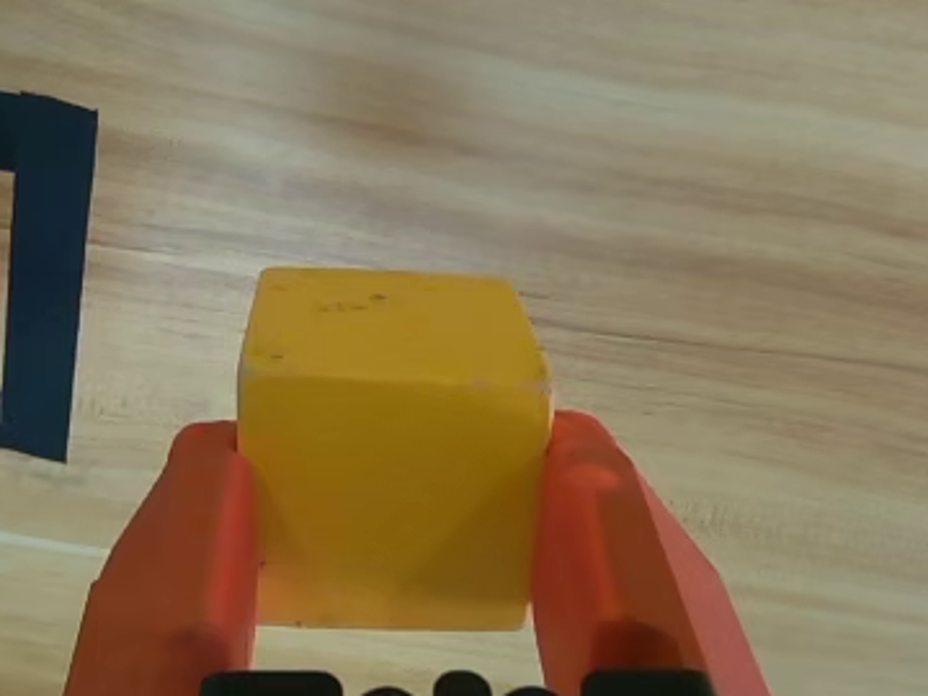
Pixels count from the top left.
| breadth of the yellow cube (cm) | 4.0 |
